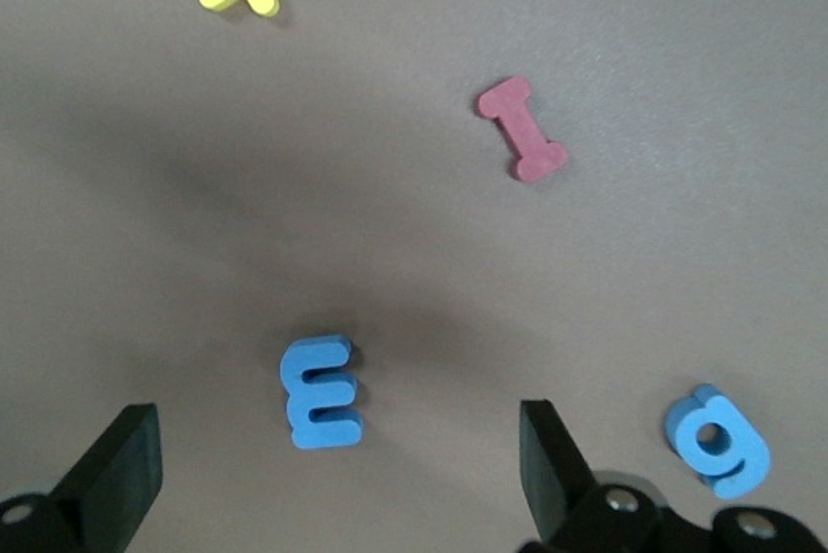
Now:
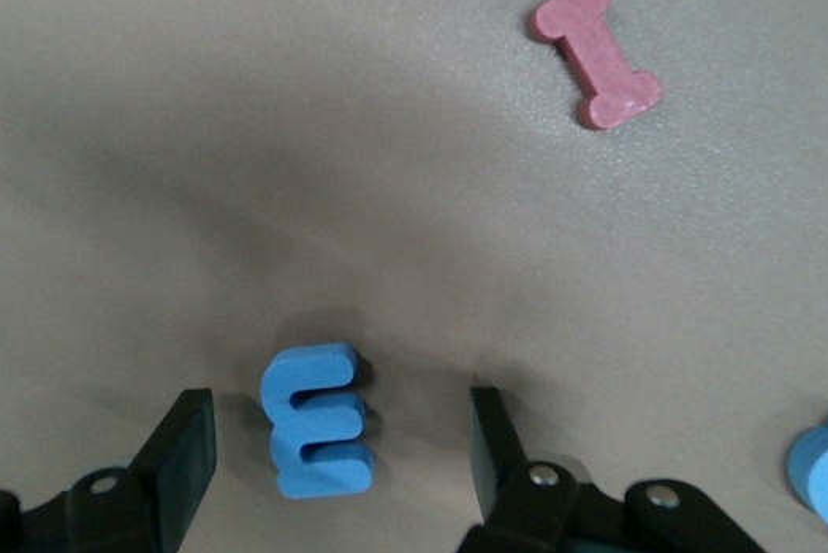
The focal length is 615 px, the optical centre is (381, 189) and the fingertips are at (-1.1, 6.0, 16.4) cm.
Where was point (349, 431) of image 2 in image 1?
[345, 400]
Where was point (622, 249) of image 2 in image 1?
[544, 267]
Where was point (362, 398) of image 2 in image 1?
[355, 375]
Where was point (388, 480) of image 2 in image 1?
[374, 436]
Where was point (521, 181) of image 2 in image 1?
[471, 216]
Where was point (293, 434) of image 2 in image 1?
[304, 402]
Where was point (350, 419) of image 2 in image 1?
[346, 390]
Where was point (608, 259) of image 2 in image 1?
[534, 274]
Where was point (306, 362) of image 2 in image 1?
[313, 348]
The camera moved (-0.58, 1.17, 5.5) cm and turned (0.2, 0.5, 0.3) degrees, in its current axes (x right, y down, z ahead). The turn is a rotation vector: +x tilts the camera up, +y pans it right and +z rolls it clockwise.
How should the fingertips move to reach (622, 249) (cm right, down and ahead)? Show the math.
Same point in image 1: (544, 267)
Lens distortion: small
Corrected for the turn = (544, 267) rotated by (-0.2, -0.5, -0.3) degrees = (539, 268)
Shift in x = 539 - 622 = -83 px
Pixels from centre = 539 - 381 = 158 px
Depth = (focal length × move right - pixels from centre × move ahead) / shift = (615 × (-0.58) - 158 × 5.5) / (-83) = (-356.7 - 869) / (-83) = -1225.7 / (-83) = 14.8 cm
Right of the camera = (x - centre x) × depth / focal length = (622 - 381) × 14.8 / 615 = 5.8 cm
Down from the camera = (y - centre y) × depth / focal length = (249 - 189) × 14.8 / 615 = 1.4 cm
From the fingertips = (right, down, depth) - fingertips = (5.8, 1.4, 14.8) - (-1.1, 6.0, 16.4) = (6.9, -4.6, -1.6) cm
If I closed now, would that point be between the fingertips? no
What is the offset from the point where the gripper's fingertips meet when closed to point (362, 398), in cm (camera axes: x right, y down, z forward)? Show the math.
Same point in image 1: (355, 375)
Lens distortion: small
Corrected for the turn = (355, 375) rotated by (-0.2, -0.5, -0.3) degrees = (351, 378)
Shift in y = 378 - 398 = -20 px
Pixels from centre = 378 - 189 = 189 px
Depth = (focal length × move down - pixels from centre × move ahead) / shift = (615 × 1.17 - 189 × 5.5) / (-20) = (719.55 - 1039.5) / (-20) = -319.95 / (-20) = 16.0 cm
Right of the camera = (x - centre x) × depth / focal length = (362 - 381) × 16.0 / 615 = -0.5 cm
Down from the camera = (y - centre y) × depth / focal length = (398 - 189) × 16.0 / 615 = 5.4 cm
From the fingertips = (right, down, depth) - fingertips = (-0.5, 5.4, 16.0) - (-1.1, 6.0, 16.4) = (0.6, -0.6, -0.4) cm
If I closed now, would that point be between the fingertips? yes
